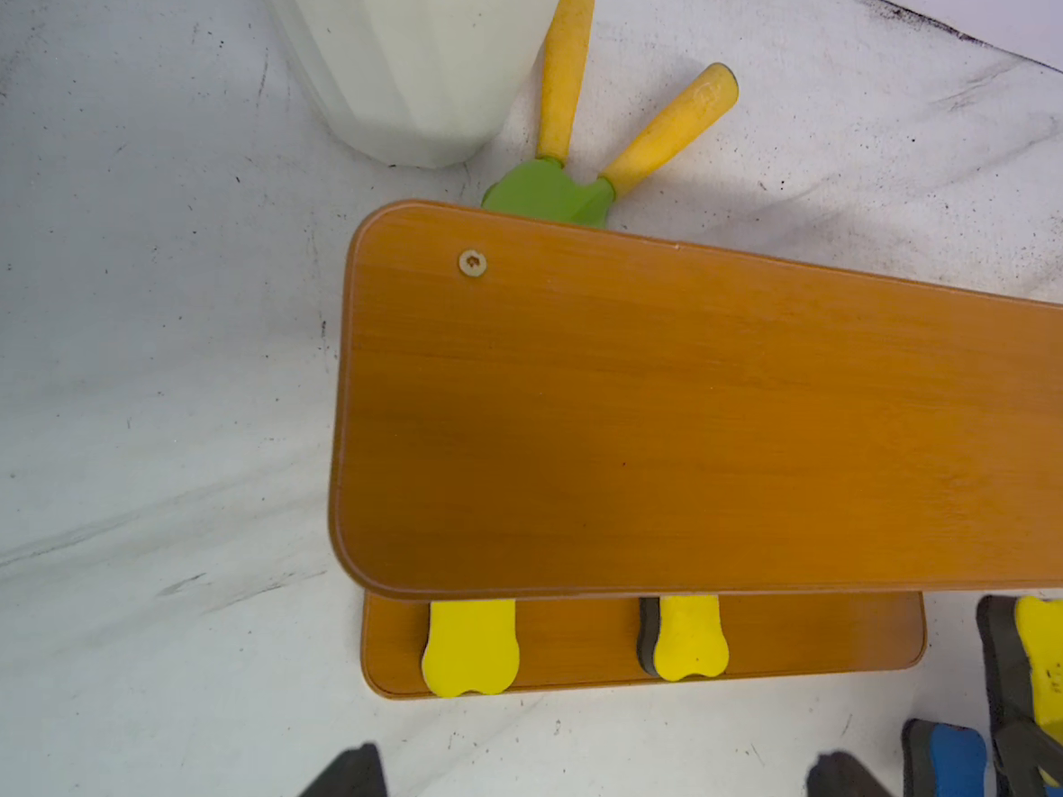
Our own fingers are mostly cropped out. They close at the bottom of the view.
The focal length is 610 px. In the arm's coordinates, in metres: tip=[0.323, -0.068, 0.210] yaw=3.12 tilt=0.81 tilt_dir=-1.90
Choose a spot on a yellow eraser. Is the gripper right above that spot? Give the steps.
Yellow eraser: pixel (470, 658)
Going straight down, the gripper lands at: (480, 694)
Gap right in the image ≈ -0.005 m
Gap up in the image ≈ 0.014 m
Image right, in the arm's axes = (cos(yaw), sin(yaw)) = (cos(3.12), sin(3.12)) = (-1.000, 0.022)
Image up, in the arm's axes = (-sin(yaw), cos(yaw)) = (-0.022, -1.000)
Move = gap right × image right + gap up × image up = -0.005 × (-1.000, 0.022) + 0.014 × (-0.022, -1.000) = (0.005, -0.014) m
New position = tip + move = (0.323, -0.068) + (0.005, -0.014) = (0.328, -0.082) m
Distance to move = √(0.005² + (-0.014)²) = 0.015 m
Lined up (within 0.02 m)? 0.015 < 0.02, so yes
